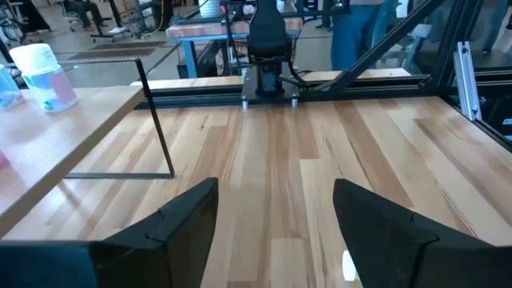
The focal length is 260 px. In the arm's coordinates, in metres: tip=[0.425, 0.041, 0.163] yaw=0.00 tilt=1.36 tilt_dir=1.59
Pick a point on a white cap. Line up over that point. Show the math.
White cap: at (33, 56)
Where the gripper would land: below the picture
Offset right in the picture ~ -0.231 m
Offset up in the picture ~ 0.179 m
Picture right, in the arm's axes = (cos(yaw), sin(yaw)) = (cos(0.00), sin(0.00)) = (1.000, 0.000)
Picture up, in the arm's axes = (-sin(yaw), cos(yaw)) = (0.000, 1.000)
Move = offset right * picture right + offset up * picture up = -0.231 * (1.000, 0.000) + 0.179 * (0.000, 1.000) = (-0.231, 0.179) m
New position = tip + move = (0.425, 0.041) + (-0.231, 0.179) = (0.194, 0.220) m
Distance to move = sqrt((-0.231)**2 + 0.179**2) = 0.292 m
Lined up to begin with (within 0.02 m)? 0.292 >= 0.02, so no
